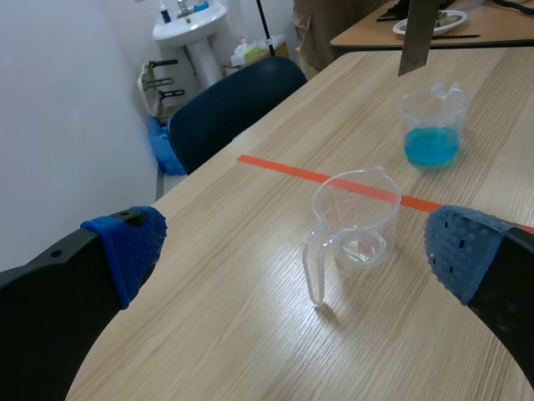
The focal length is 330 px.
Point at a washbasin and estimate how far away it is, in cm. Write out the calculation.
Position in the image: (192, 28)
Endpoints: (153, 38), (225, 14)
Span in pixels = √((225 - 153)² + (38 - 14)²) = 76 px
Actual span ≈ 53.8 cm
Depth = focal length · actual span / span in pixels = 330 · 53.8 / 76 = 233.6 cm
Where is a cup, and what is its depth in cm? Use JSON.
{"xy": [355, 204], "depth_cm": 41.0}
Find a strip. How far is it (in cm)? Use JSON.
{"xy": [412, 202], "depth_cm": 44.2}
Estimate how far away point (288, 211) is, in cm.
49.8
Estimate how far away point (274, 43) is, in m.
2.301
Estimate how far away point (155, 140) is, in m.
2.103
